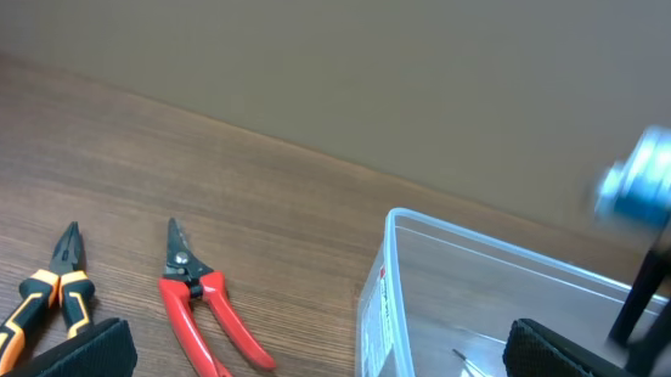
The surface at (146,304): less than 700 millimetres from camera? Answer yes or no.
yes
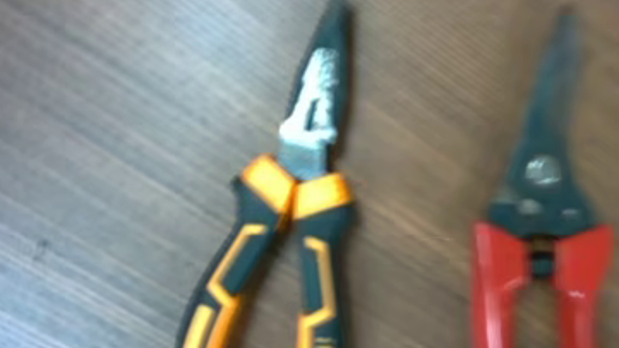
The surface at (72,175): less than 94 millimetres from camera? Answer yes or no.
no
